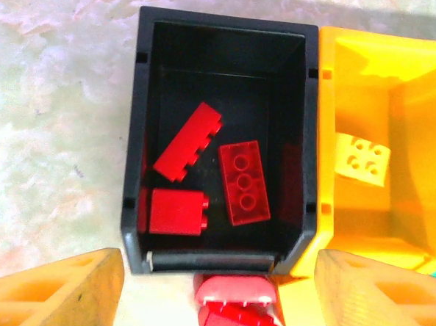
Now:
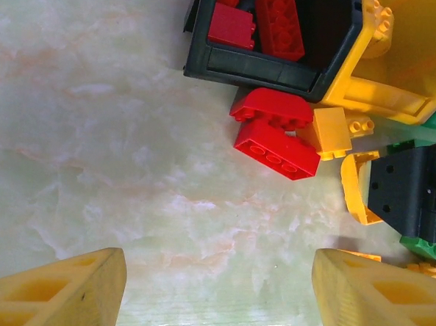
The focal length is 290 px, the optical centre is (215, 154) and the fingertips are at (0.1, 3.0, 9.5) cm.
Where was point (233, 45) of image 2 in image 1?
[178, 236]
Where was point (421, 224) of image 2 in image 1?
out of view
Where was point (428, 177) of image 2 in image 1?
out of view
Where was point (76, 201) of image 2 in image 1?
out of view
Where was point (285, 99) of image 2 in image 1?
[243, 284]
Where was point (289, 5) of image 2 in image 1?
[253, 159]
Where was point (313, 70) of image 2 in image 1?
[272, 255]
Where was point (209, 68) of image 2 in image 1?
[156, 267]
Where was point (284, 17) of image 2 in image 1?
[247, 175]
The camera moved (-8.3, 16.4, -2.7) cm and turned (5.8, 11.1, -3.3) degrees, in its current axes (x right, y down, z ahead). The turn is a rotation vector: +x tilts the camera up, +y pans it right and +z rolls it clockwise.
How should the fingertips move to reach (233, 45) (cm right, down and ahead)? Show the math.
In image 1: (178, 236)
Lens distortion: small
With the camera's turn undone = (178, 236) rotated by (-5.8, -11.1, 3.3) degrees = (110, 269)
Shift in y = 269 − 45 = 224 px
Pixels from centre = 269 − 154 = 115 px
Depth = (focal length × move down − pixels from centre × move ahead) ÷ shift = (290 × 16.4 − 115 × (-2.7)) ÷ 224 = (4756 − (-310.5)) ÷ 224 = 5066.5 ÷ 224 = 22.6 cm
Right of the camera = (x − centre x) × depth ÷ focal length = (233 − 215) × 22.6 ÷ 290 = 1.4 cm
Down from the camera = (y − centre y) × depth ÷ focal length = (45 − 154) × 22.6 ÷ 290 = -8.5 cm
Offset = (right, down, depth) − fingertips = (1.4, -8.5, 22.6) − (0.1, 3.0, 9.5) = (1.3, -11.5, 13.1) cm
Between the fingers? no
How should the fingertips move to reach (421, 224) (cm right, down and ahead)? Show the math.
In image 1: out of view, so can't triangulate
Depth ≈ 18.4 cm
Right of the camera ≈ 13.3 cm
Down from the camera ≈ 4.5 cm
Offset = (right, down, depth) − fingertips = (13.3, 4.5, 18.4) − (0.1, 3.0, 9.5) = (13.2, 1.5, 8.9) cm
Between the fingers? no
